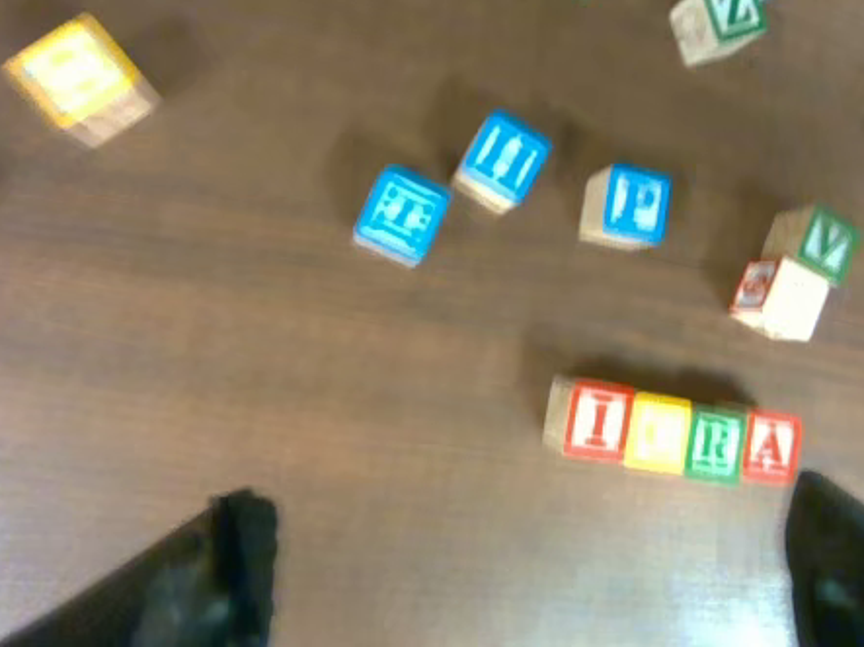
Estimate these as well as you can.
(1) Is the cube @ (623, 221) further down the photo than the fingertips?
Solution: No.
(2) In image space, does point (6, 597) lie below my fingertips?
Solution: Yes.
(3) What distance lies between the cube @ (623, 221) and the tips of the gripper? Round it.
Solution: The Euclidean distance from the gripper fingertips to the cube @ (623, 221) is 21 cm.
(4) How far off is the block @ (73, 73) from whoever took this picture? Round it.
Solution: The block @ (73, 73) lies at roughly 24 cm from the camera.
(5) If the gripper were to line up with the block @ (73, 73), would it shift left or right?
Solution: From the hand's current position, the block @ (73, 73) is to the left.
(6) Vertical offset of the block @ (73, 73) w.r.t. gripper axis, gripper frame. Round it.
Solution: To line the gripper up with the block @ (73, 73) in its own frame, it must move 4 cm up.
